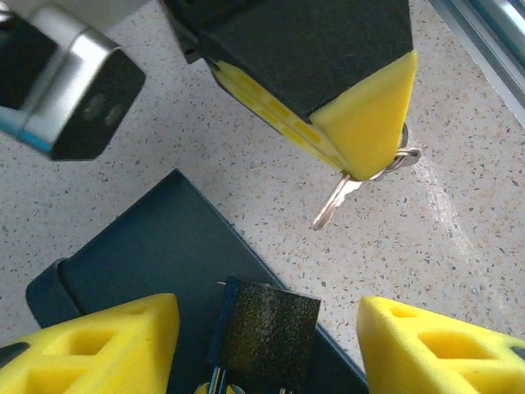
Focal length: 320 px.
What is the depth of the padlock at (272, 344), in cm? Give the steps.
Physical size ≈ 2.9 cm
Edge pixels: (214, 334), (310, 352)
Size in the image = √((310 − 214)² + (352 − 334)²) = 98 px
Distance = focal length × physical size / size in the image = 320 × 2.9 / 98 = 9.5 cm
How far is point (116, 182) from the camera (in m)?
0.27
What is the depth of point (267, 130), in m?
0.27
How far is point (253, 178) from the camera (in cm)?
25.7
